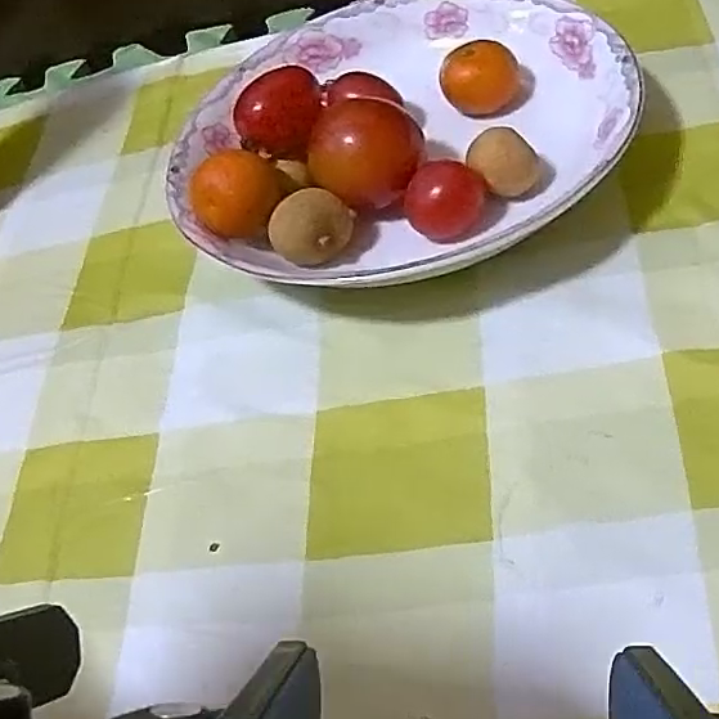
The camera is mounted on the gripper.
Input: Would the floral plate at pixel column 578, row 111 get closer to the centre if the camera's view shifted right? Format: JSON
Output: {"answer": "yes"}
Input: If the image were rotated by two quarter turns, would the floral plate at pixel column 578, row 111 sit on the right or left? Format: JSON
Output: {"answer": "left"}
